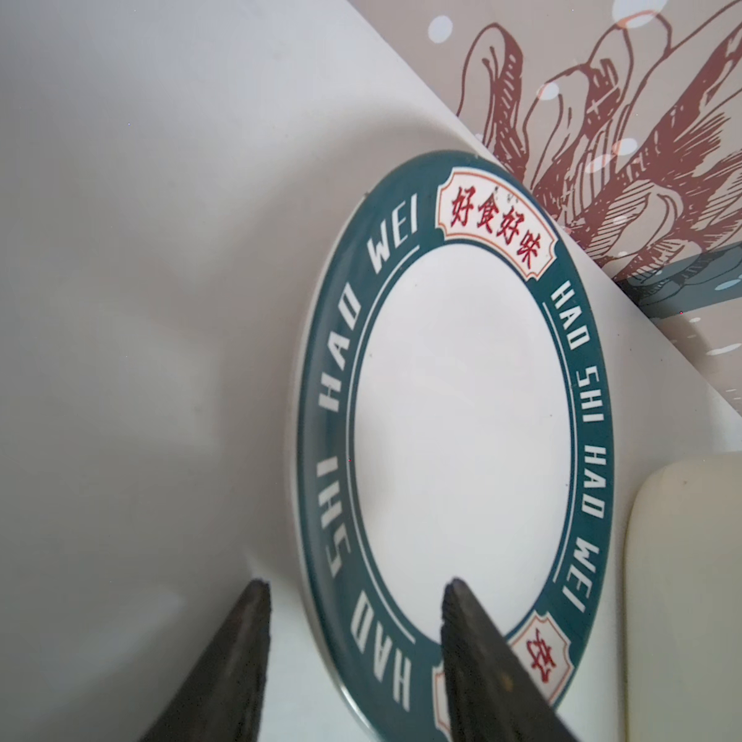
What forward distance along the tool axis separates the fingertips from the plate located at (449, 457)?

Something like 5.3 cm.

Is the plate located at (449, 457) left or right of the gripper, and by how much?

That's 3.3 cm right.

